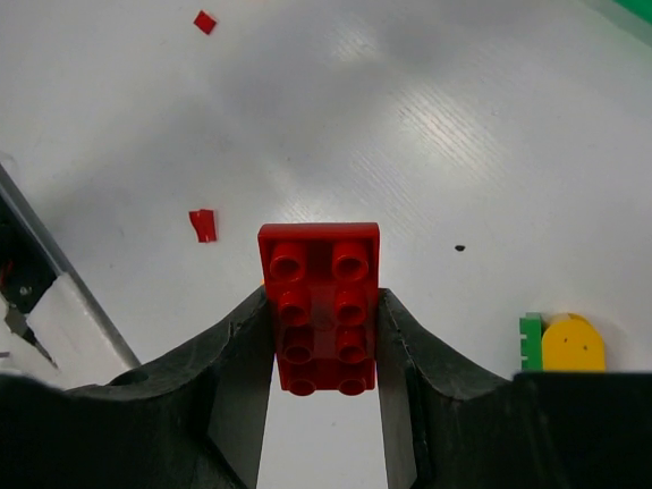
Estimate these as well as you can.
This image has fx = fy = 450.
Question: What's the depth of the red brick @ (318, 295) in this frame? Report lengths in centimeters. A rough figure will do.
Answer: 13 centimeters from the camera.

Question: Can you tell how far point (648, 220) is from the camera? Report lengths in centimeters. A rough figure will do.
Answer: It's about 30 centimeters away.

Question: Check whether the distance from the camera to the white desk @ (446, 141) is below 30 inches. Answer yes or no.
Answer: Yes.

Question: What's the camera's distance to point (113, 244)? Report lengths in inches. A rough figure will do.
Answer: Around 20 inches.

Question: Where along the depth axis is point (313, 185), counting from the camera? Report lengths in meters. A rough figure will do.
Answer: About 0.41 meters.

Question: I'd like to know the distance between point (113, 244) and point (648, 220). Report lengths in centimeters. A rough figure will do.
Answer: Just about 51 centimeters.

